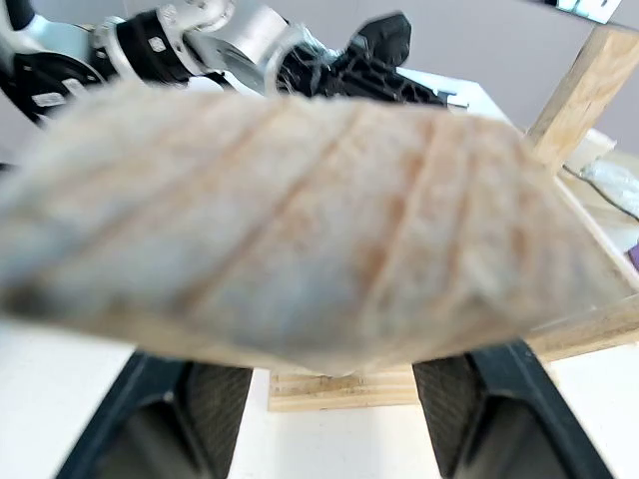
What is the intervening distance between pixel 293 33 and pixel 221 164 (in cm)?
23.2

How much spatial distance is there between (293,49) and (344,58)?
0.146ft

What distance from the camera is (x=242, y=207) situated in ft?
0.20

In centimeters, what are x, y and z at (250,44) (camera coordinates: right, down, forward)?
(-5.8, -16.0, 23.5)

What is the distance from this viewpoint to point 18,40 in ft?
0.73

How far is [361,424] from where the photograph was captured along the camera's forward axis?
21.0cm

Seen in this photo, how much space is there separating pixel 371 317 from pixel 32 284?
60 millimetres

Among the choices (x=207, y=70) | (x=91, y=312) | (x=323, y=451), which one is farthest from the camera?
(x=207, y=70)

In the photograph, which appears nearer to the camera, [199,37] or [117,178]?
[117,178]

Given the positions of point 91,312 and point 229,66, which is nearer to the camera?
point 91,312

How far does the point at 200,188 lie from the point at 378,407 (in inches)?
8.28

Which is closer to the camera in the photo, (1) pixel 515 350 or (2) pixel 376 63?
(1) pixel 515 350

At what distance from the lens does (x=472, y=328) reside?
0.06 meters

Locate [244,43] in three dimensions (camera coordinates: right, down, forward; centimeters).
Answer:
(-6.3, -16.1, 23.4)

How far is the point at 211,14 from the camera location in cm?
23.6

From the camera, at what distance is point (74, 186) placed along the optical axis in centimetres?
6.3

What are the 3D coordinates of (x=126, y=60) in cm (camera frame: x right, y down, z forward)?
(-17.3, -16.7, 26.3)

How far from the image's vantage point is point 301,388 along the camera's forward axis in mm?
221

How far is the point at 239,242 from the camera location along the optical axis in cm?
5.9

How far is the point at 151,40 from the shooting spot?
0.845ft

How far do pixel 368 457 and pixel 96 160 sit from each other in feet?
0.71

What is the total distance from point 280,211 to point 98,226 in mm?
34

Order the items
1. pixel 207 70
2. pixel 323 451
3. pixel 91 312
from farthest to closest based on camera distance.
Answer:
1. pixel 207 70
2. pixel 323 451
3. pixel 91 312
